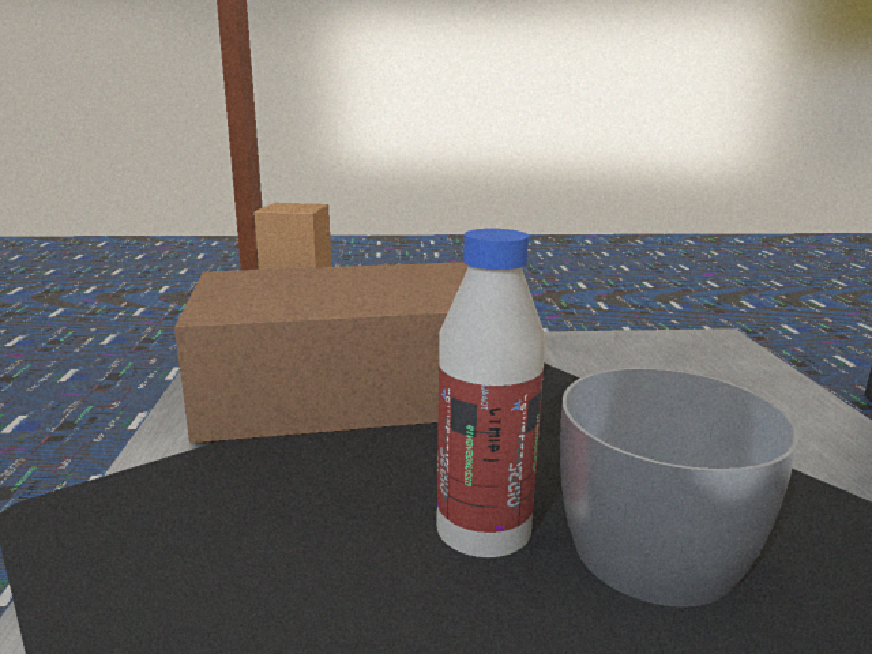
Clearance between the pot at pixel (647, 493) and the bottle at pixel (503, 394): 1 cm
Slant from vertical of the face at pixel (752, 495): 2°
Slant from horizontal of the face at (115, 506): 0°
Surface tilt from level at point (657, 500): 88°
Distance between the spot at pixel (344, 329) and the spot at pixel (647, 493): 23 cm
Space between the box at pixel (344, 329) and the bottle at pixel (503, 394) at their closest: 9 cm
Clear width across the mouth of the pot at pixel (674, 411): 10 cm
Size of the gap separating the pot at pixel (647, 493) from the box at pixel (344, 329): 11 cm
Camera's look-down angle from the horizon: 20°
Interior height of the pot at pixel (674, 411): 8 cm
